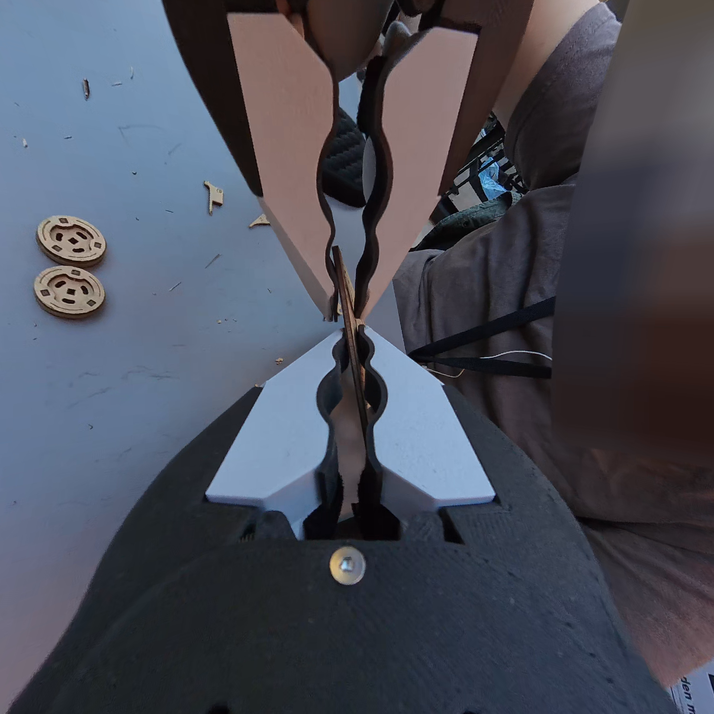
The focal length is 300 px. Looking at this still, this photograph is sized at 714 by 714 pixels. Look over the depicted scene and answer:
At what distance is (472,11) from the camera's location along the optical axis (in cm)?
7.7

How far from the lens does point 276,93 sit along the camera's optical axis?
8.2cm

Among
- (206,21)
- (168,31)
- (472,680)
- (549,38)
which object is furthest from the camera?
(549,38)

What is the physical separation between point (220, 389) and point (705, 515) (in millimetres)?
358

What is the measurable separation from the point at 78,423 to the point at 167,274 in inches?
3.89

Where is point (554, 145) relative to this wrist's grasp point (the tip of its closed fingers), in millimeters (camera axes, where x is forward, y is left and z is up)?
(148, -198, 197)

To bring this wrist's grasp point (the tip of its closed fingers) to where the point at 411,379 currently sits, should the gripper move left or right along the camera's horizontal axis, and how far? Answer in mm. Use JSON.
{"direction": "right", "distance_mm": 18}

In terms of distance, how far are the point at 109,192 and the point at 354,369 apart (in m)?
0.192

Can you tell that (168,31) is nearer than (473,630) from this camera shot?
No

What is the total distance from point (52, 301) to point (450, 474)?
19.5 cm

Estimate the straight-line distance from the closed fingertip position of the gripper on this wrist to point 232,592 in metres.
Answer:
0.119

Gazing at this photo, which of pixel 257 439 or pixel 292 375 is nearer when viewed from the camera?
pixel 257 439

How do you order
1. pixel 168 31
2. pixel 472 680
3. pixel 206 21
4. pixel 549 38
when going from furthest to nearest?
pixel 549 38, pixel 168 31, pixel 206 21, pixel 472 680

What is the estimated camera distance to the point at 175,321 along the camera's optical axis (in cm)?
19.0

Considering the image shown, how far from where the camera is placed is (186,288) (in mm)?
200

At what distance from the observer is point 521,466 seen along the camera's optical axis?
2.77 inches

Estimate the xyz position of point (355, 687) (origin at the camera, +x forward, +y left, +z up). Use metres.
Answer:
(0.039, 0.000, -0.043)

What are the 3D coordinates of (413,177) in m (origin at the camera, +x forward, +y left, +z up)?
(0.101, -0.019, 0.060)

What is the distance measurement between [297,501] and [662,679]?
334mm

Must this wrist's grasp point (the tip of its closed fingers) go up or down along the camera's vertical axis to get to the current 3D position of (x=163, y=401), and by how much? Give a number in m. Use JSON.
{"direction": "down", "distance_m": 0.040}

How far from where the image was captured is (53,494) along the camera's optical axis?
0.136 meters

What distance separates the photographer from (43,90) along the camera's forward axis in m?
0.173

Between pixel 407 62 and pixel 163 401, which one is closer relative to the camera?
pixel 407 62

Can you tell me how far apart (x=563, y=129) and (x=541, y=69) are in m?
0.055

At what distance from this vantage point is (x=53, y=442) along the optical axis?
140mm

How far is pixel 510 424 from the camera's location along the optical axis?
309 mm

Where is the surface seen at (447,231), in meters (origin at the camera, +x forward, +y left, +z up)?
(0.627, -0.189, 0.262)
